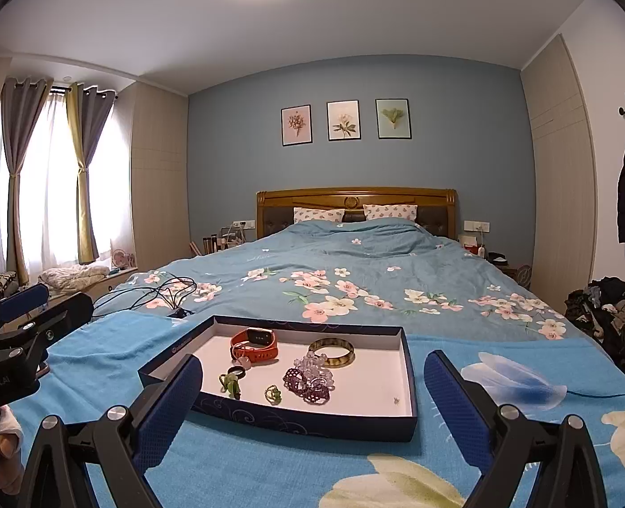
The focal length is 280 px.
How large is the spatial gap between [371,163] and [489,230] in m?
1.213

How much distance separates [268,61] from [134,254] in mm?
2263

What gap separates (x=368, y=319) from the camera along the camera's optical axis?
1.978 ft

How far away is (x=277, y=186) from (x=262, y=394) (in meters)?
2.445

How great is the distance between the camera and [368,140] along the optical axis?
225.0cm

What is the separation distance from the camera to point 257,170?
2.596m

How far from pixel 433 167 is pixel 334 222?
1.008 metres

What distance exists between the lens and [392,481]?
0.481 feet

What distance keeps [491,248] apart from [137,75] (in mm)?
3720

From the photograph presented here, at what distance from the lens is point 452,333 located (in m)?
0.538

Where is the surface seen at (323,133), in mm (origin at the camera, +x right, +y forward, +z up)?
(103, 2352, 1109)

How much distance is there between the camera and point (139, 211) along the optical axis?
7.271 ft

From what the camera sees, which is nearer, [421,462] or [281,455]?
[421,462]

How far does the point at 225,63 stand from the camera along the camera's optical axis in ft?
6.958

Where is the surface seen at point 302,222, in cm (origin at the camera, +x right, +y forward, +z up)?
(-8.4, 219.6, 24.9)

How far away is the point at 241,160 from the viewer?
8.617ft

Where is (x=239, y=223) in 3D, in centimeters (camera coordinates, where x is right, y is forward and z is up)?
(-74.7, 272.8, 32.0)

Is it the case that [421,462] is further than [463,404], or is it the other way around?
[421,462]

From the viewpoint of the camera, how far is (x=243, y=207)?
270.1 cm

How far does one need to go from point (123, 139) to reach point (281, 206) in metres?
1.756

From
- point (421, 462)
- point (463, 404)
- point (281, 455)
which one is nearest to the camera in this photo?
point (463, 404)

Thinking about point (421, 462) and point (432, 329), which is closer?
point (421, 462)

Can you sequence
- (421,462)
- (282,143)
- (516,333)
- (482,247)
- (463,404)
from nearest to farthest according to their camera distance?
1. (463,404)
2. (421,462)
3. (516,333)
4. (482,247)
5. (282,143)
